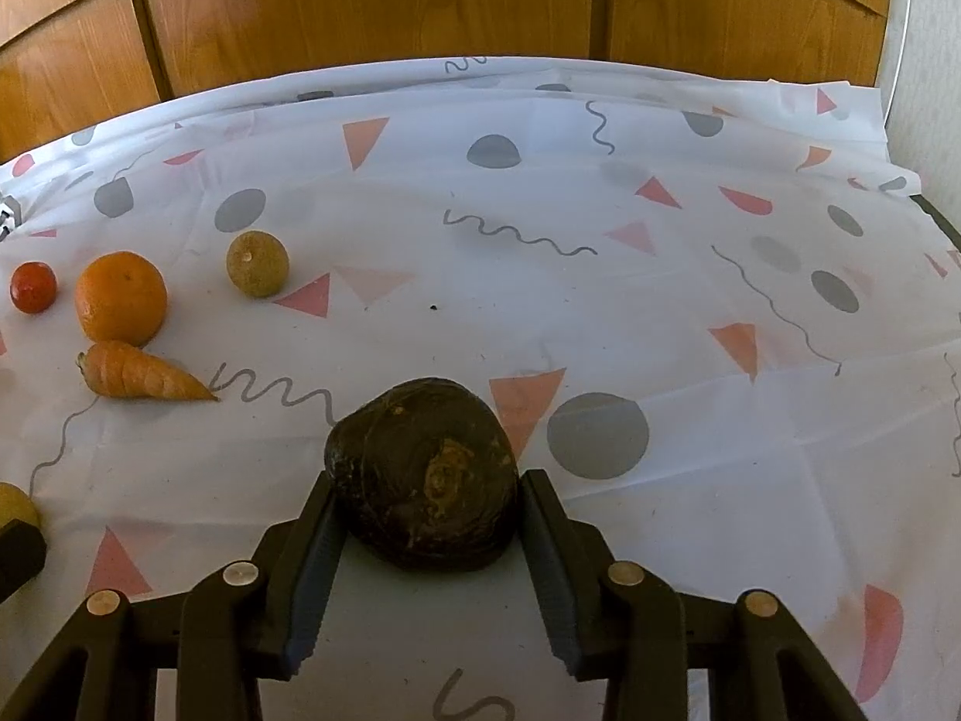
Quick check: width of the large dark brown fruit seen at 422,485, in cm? The estimated width of the large dark brown fruit seen at 422,485 is 4 cm.
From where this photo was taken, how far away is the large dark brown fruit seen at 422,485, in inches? In camera coordinates, the large dark brown fruit seen at 422,485 has a depth of 4 in.
